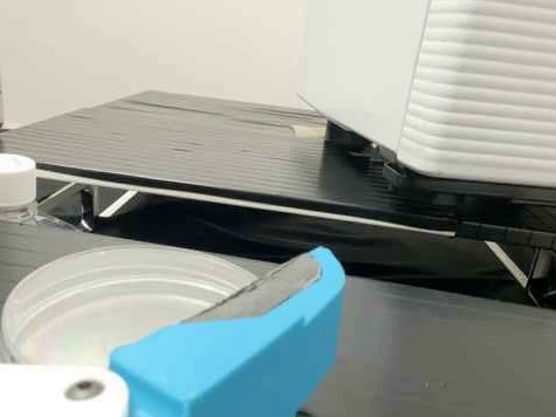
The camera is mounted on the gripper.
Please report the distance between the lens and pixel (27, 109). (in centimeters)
About 112.2 centimeters from the camera.
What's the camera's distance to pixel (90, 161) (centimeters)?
It's about 43.4 centimeters away.
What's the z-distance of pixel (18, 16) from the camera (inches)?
It's about 41.7 inches away.
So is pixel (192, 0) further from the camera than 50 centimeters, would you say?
yes
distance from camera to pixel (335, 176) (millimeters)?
It's about 479 millimeters away.
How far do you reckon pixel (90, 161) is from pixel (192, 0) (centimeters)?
Best guess: 69.6 centimeters.
